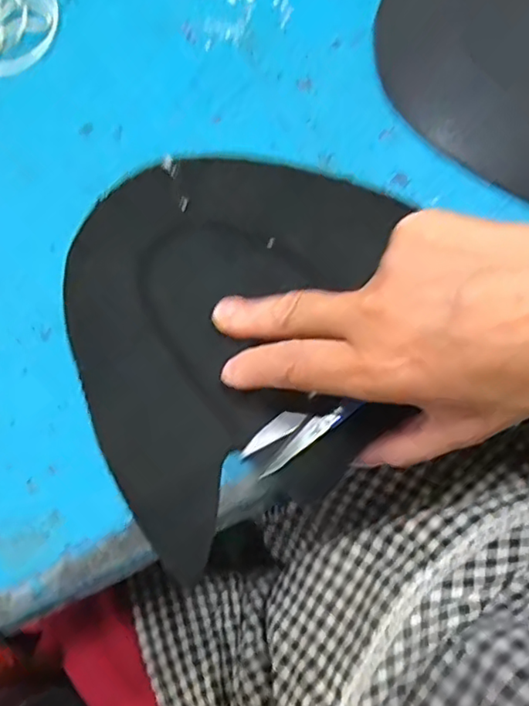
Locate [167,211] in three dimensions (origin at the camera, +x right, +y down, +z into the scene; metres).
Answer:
(-0.048, -0.069, 0.304)

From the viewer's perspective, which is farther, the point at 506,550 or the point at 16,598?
the point at 506,550

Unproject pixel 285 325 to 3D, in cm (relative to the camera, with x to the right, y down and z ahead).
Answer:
(0.9, -1.1, 25.1)

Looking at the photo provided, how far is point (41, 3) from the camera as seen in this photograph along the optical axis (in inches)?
13.13

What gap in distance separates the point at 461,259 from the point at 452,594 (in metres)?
0.173

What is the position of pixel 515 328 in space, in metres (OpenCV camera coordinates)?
(0.085, -0.008, 0.204)

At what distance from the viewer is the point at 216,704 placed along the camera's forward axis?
0.373 m

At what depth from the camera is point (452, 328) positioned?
20.8 centimetres

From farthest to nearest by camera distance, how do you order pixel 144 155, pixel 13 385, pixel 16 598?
1. pixel 144 155
2. pixel 13 385
3. pixel 16 598

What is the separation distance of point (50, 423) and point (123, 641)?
0.717 ft

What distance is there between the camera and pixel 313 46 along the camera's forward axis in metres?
0.329

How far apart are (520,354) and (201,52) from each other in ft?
0.768

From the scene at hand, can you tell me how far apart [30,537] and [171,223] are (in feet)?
0.532

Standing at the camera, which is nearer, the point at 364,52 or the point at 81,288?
the point at 81,288

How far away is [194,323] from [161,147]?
0.096m

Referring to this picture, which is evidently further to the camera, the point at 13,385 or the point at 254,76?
the point at 254,76

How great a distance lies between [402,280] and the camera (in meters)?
0.216

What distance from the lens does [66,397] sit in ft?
0.921

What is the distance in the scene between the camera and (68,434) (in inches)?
10.86

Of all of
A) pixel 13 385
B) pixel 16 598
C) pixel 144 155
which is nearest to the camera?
pixel 16 598

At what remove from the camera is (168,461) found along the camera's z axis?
0.272m

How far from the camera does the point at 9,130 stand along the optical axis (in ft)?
1.059

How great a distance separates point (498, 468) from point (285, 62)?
0.266 metres
